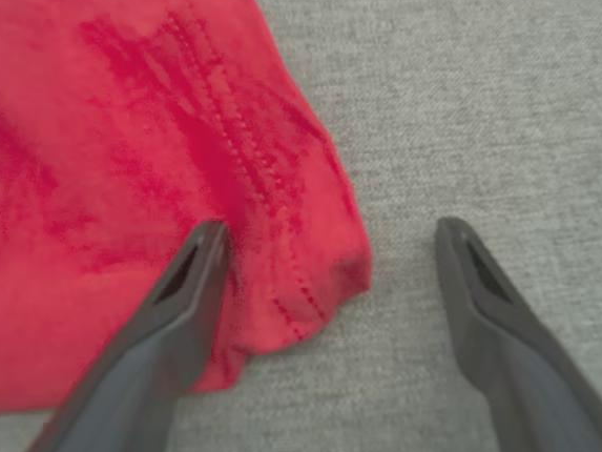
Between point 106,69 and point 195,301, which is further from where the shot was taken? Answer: point 106,69
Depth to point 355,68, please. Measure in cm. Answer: about 12.3 cm
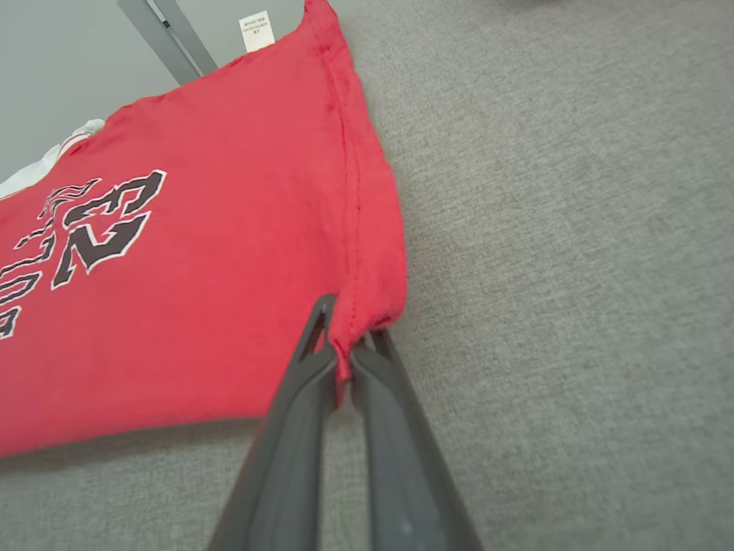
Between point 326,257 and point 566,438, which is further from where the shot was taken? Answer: point 326,257
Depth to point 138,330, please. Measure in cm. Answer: about 16.4 cm
